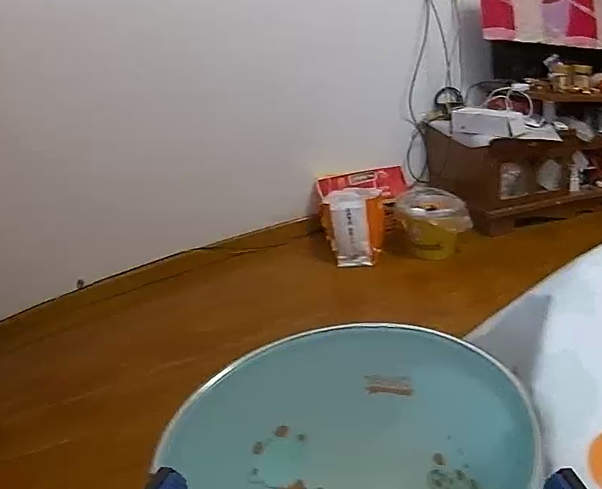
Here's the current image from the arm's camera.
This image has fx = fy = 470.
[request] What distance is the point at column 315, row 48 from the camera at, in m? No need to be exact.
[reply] 1.84m
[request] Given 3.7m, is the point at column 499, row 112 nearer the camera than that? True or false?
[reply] true
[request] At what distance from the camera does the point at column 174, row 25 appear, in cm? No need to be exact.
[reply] 168cm
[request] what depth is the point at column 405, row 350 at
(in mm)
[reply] 329mm
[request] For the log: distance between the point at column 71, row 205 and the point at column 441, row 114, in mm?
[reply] 1629mm
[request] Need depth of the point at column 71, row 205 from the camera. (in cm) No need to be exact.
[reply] 181cm
